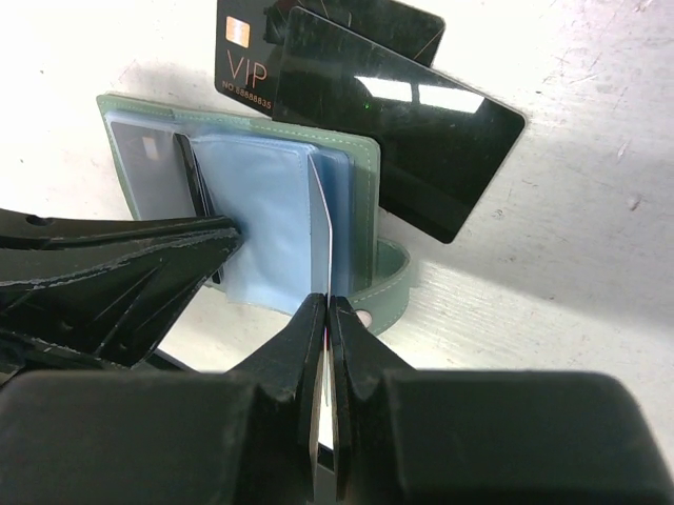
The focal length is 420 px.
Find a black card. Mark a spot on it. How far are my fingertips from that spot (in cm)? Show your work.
Where the fingertips would meet: pixel (326, 303), depth ≈ 14.9 cm
Black card: pixel (445, 137), depth ≈ 13.5 cm
Forward = object depth - fingertip depth = 13.5 - 14.9 = -1.4 cm
Right of the fingertips ≈ 3.9 cm
Down from the fingertips ≈ -5.6 cm
Distance = √(forward² + right² + down²) = √((-1.4)² + 3.9² + (-5.6)²) = 7.0 cm
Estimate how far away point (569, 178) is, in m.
0.123
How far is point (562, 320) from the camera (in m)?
0.148
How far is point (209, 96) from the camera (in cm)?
17.8
